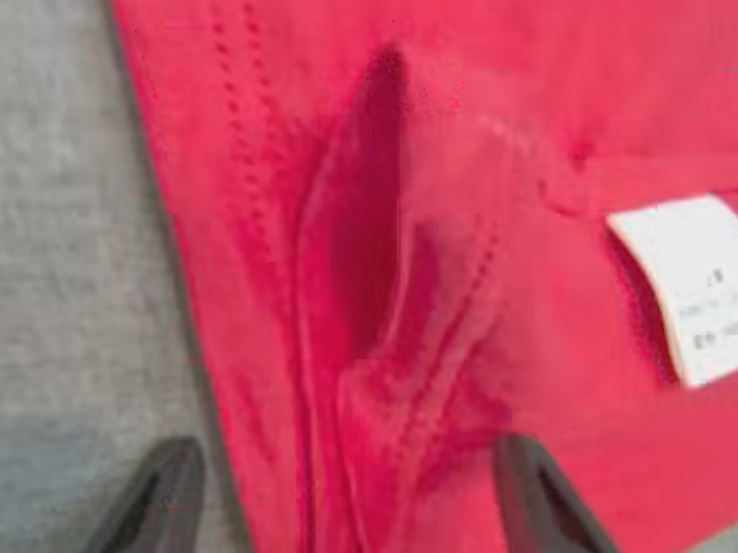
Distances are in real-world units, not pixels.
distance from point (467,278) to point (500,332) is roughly 1 centimeter
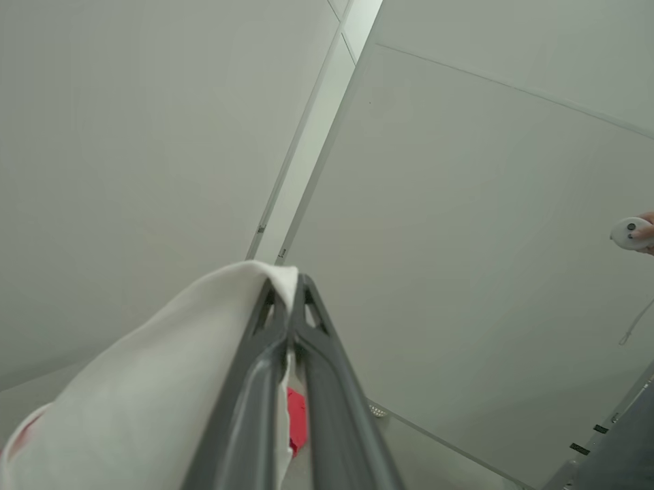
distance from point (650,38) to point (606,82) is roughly 15 centimeters
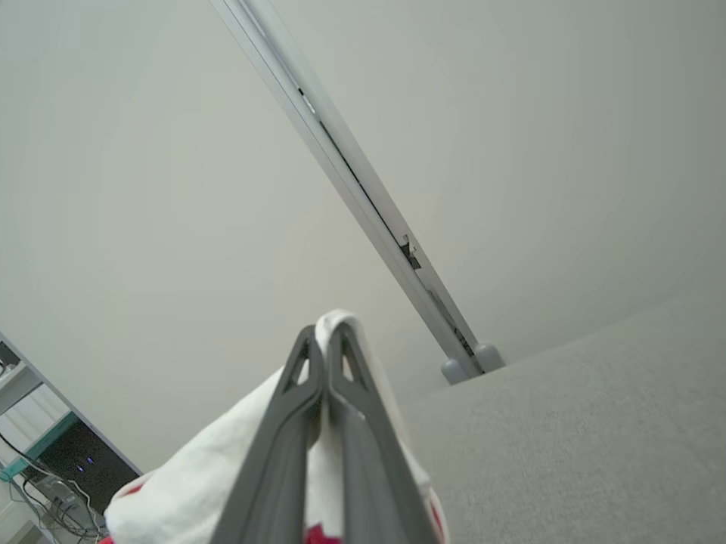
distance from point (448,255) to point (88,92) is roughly 73 centimeters
